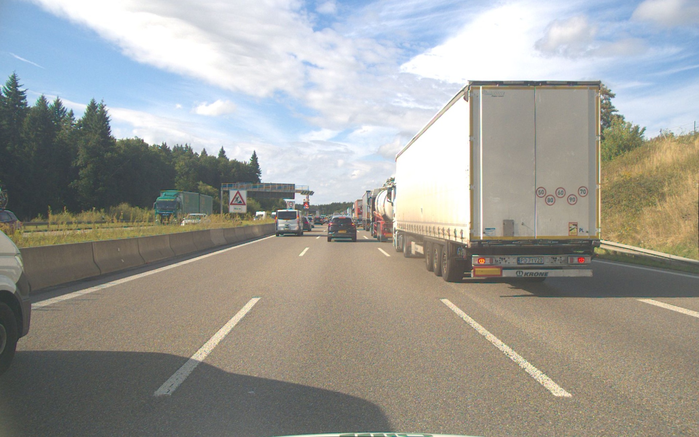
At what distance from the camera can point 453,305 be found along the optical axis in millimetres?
10251

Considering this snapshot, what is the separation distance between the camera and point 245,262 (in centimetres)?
1984

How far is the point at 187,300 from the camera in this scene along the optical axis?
10706 mm

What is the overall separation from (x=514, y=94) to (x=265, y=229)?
138 feet

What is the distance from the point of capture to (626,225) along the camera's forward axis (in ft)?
97.1

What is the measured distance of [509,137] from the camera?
1119 centimetres

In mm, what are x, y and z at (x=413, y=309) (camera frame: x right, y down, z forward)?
(956, 1496, 9751)

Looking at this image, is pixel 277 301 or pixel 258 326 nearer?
pixel 258 326

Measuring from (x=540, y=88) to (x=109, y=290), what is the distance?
30.9ft

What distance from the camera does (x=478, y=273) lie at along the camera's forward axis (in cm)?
1143

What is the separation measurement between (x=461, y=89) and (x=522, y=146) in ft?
5.35

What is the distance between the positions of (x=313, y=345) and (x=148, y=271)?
1080cm

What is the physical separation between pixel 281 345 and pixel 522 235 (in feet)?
19.4

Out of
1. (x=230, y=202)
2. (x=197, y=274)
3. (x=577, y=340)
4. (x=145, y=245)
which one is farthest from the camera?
(x=230, y=202)

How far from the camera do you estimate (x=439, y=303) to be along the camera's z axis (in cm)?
1048

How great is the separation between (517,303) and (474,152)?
283 cm

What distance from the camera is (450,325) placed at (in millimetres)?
8328

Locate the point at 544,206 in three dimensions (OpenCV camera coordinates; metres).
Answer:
(3.62, -0.16, 11.24)

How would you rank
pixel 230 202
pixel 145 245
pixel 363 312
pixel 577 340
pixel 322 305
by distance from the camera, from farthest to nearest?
pixel 230 202
pixel 145 245
pixel 322 305
pixel 363 312
pixel 577 340

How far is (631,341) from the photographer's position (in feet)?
24.0

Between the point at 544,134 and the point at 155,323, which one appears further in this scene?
the point at 544,134

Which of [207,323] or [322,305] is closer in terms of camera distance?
[207,323]

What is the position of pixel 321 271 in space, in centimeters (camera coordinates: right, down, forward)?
(-94, 150, 1625)
